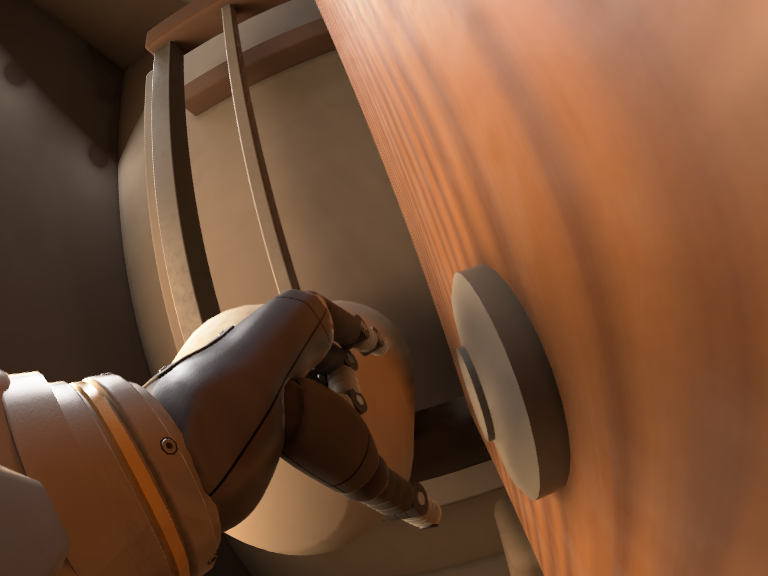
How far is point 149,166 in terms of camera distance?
1523 millimetres

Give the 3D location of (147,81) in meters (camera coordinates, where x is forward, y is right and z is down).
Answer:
(1.569, -1.698, -1.482)

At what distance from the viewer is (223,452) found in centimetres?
6.2

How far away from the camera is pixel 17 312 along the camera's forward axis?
2.860 ft

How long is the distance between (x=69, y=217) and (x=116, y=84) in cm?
155.7

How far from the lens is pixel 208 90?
135.0 centimetres

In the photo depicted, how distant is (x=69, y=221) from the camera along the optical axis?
1.338 meters

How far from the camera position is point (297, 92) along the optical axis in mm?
1439

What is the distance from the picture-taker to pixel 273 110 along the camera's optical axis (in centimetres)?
144.8

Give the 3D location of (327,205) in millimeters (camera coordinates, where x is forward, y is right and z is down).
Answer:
(1403, -251, -366)

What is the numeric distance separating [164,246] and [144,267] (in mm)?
1247

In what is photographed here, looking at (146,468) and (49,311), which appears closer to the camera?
(146,468)

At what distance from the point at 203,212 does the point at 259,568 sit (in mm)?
2491

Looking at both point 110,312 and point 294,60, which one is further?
point 110,312

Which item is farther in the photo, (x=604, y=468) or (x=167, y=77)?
(x=167, y=77)

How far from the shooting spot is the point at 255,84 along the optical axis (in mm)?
1467

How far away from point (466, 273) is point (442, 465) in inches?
30.26

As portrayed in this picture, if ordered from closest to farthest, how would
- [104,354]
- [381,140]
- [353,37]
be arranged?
[353,37] → [381,140] → [104,354]

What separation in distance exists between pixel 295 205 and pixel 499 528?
142.6cm

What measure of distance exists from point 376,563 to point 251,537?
5.821 ft

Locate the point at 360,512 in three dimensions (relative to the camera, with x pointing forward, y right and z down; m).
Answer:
(0.451, -0.039, 0.372)

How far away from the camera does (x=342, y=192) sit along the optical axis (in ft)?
4.587

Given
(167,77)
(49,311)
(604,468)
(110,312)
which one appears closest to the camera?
(604,468)
